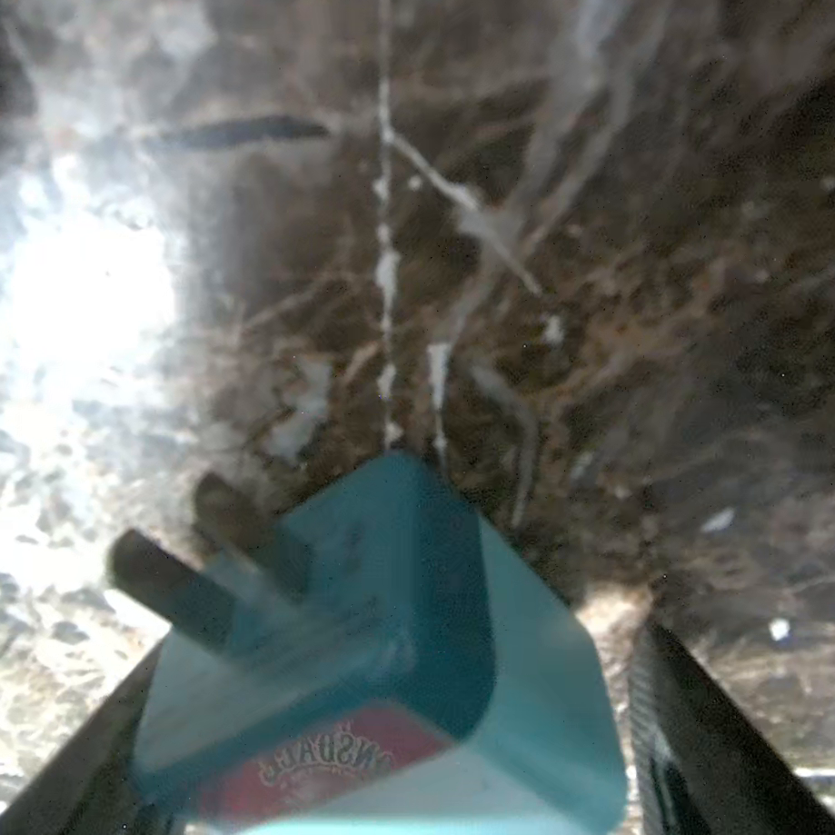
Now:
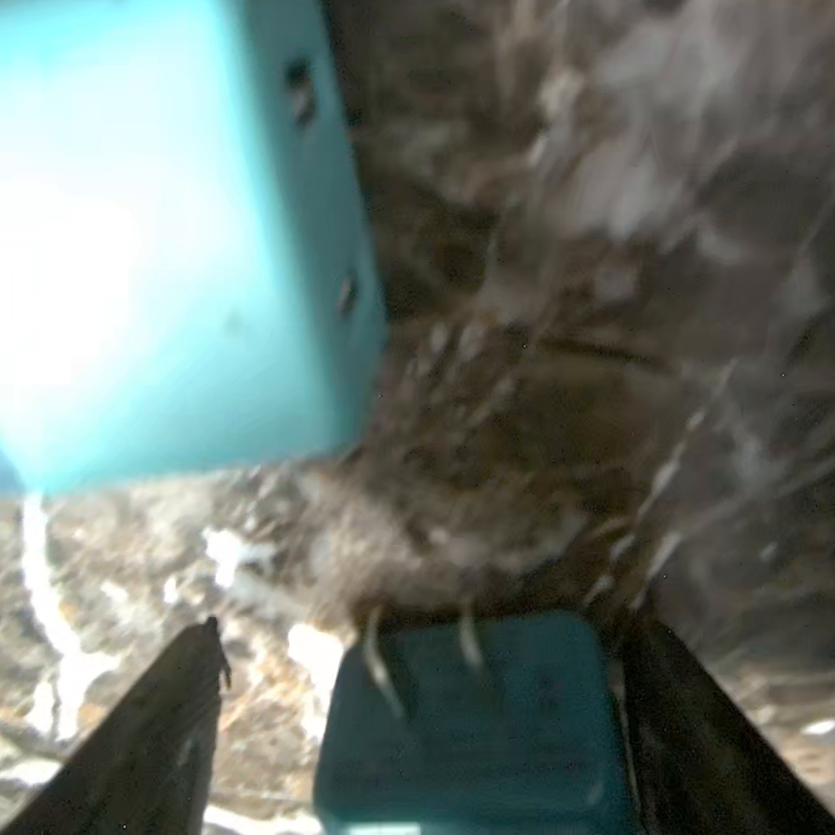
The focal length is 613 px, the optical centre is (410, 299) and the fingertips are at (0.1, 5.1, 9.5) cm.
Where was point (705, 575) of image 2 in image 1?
[498, 383]
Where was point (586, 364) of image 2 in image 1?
[218, 157]
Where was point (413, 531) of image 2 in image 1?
[155, 441]
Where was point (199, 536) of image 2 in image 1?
out of view
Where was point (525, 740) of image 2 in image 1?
[324, 617]
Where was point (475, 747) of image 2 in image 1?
[276, 644]
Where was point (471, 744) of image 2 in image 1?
[272, 643]
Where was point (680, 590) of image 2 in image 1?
[480, 411]
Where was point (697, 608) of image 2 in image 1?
[510, 427]
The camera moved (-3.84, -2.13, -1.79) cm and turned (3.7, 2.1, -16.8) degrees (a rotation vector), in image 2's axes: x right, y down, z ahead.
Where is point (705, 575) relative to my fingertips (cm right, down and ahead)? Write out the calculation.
Same point in image 1: (498, 383)
Lens distortion: small
With the camera's turn undone = (498, 383) rotated by (-3.7, -2.1, 16.8) degrees = (442, 442)
Parallax in x = 442 − 705 = -263 px
Pixels from centre = 442 − 410 = 32 px
Depth = (focal length × move right − pixels from centre × move ahead) / parallax = (613 × (-3.84) − 32 × (-1.79)) / (-263) = (-2353.92 − (-57.28)) / (-263) = -2296.64 / (-263) = 8.7 cm
Right of the camera ≈ 4.2 cm
Down from the camera ≈ 3.7 cm
Offset = (right, down, depth) − fingertips = (4.2, 3.7, 8.7) − (0.1, 5.1, 9.5) = (4.1, -1.4, -0.8) cm
Is that point where the fingertips would close? maybe
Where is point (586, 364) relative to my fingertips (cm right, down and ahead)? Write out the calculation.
Same point in image 1: (218, 157)
Lens distortion: small
With the camera's turn undone = (218, 157) rotated by (-3.7, -2.1, 16.8) degrees = (240, 144)
Parallax in x = 240 − 586 = -346 px
Pixels from centre = 240 − 410 = -170 px
Depth = (focal length × move right − pixels from centre × move ahead) / parallax = (613 × (-3.84) − (-170) × (-1.79)) / (-346) = (-2353.92 − 304.3) / (-346) = -2658.22 / (-346) = 7.7 cm
Right of the camera = (x − centre x) × depth / focal length = (586 − 410) × 7.7 / 613 = 2.2 cm
Down from the camera = (y − centre y) × depth / focal length = (364 − 299) × 7.7 / 613 = 0.8 cm
Offset = (right, down, depth) − fingertips = (2.2, 0.8, 7.7) − (0.1, 5.1, 9.5) = (2.1, -4.3, -1.8) cm
Is that point where the fingertips would close? no
